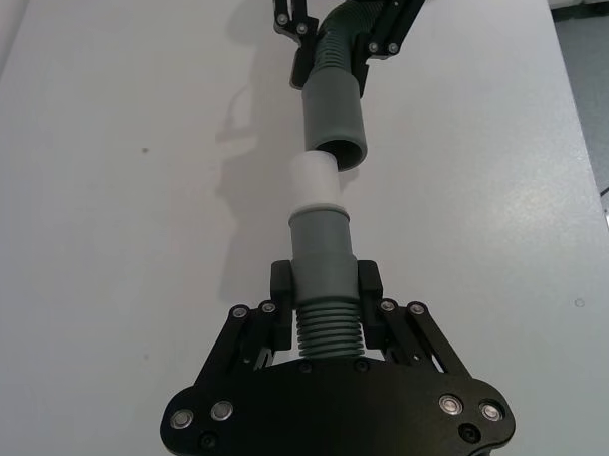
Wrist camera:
- greater camera distance (pixel (x=203, y=304), the plain cuff @ (x=335, y=117)): pixel (x=203, y=304)
- greater camera distance (pixel (x=79, y=91), pixel (x=521, y=222)): pixel (x=79, y=91)
- greater camera distance (pixel (x=287, y=287), pixel (x=142, y=280)): pixel (x=142, y=280)
- pixel (x=83, y=418) depth from viewpoint: 22.6 cm
- sensor-to-pixel (x=105, y=353) distance: 24.4 cm
